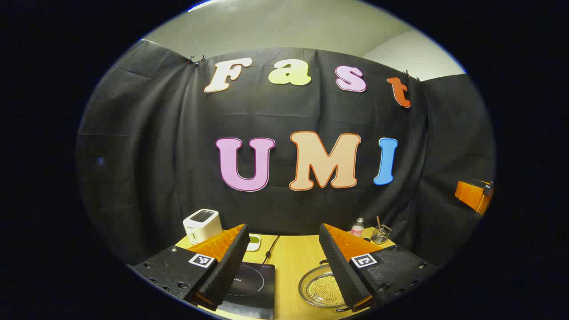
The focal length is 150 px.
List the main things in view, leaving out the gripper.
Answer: Colourful letters, black curtain, white appliance, black cooktop, round metal basket or pan, small bottle
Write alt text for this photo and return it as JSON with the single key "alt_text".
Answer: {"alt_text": "Fisheye view of a two-fingered gripper over a tabletop, with colourful letters on a black curtain behind it."}
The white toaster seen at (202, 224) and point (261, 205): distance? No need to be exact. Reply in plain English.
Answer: About 31 cm, straight-line.
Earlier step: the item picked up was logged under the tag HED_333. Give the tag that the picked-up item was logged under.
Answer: HED_333
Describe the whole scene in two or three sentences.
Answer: A wide fisheye camera looks past two black and orange gripper fingers towards a light wood-coloured surface holding a white appliance, a flat black cooktop and a round metal item. Behind it hangs a black curtain decorated with large colourful letters.
